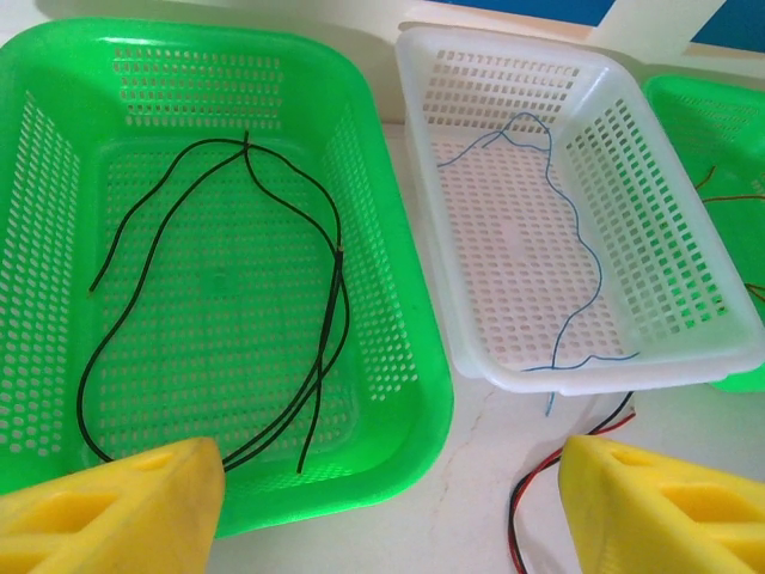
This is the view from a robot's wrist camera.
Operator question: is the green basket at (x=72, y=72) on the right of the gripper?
no
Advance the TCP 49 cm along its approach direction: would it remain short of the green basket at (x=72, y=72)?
no
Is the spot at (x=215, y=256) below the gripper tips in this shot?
no
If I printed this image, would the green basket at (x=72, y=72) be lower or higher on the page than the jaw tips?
higher
